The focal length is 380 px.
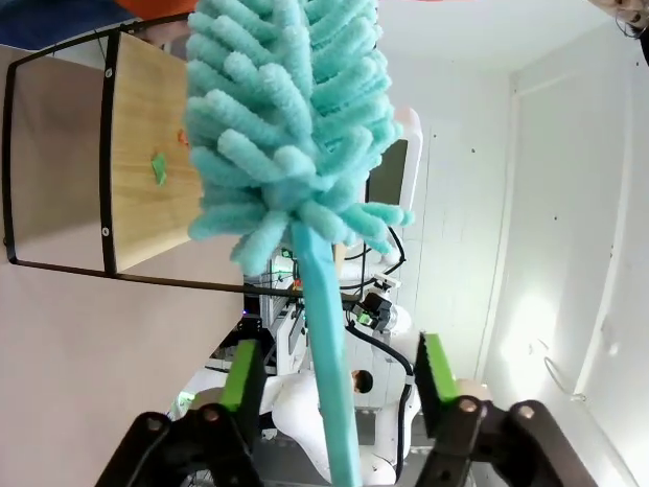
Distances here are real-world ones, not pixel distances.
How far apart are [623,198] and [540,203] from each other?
1101 millimetres

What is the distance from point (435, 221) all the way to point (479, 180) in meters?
0.59

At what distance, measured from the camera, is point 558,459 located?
7.2cm

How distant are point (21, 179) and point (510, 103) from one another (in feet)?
12.46

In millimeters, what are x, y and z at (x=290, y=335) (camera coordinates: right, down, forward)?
(-223, 595, 2387)

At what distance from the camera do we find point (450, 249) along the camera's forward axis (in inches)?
142.09

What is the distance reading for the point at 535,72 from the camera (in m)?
2.62

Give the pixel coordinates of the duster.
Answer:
[290,131]

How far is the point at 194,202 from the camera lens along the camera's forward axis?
42.2 centimetres

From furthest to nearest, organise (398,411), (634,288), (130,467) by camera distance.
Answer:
1. (634,288)
2. (398,411)
3. (130,467)

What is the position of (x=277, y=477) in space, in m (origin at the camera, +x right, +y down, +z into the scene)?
(-0.444, 2.179, 3.061)

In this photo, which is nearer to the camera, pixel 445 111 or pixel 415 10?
pixel 415 10

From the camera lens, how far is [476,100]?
127.67 inches

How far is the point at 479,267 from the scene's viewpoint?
3.60m

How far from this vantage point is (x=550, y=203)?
2.56 metres

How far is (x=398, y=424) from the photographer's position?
99.8 centimetres

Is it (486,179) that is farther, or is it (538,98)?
(486,179)

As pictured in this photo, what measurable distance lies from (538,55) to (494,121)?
91.7 cm
